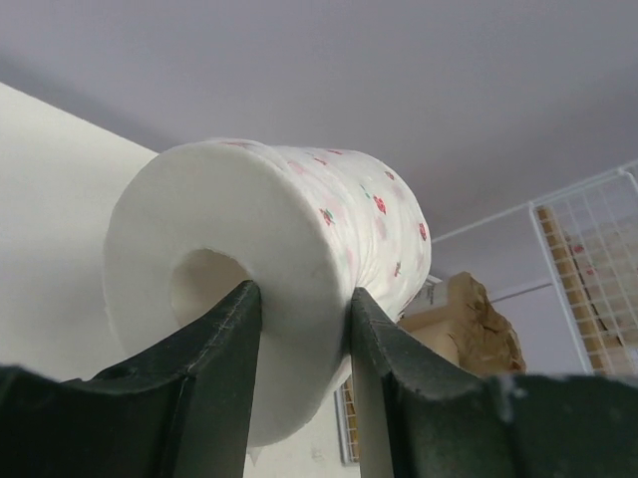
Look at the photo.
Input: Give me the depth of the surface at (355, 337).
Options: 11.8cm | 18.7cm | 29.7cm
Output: 11.8cm
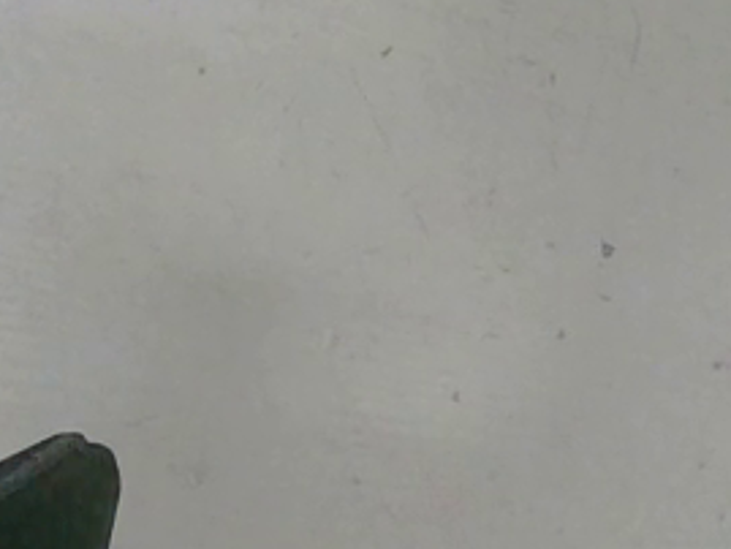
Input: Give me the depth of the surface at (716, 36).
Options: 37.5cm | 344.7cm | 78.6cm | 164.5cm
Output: 37.5cm
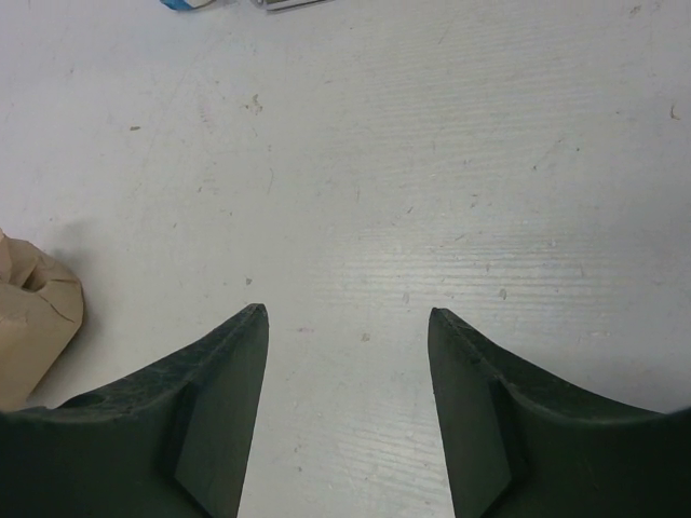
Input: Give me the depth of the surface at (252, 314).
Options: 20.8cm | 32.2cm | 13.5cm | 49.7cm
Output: 13.5cm
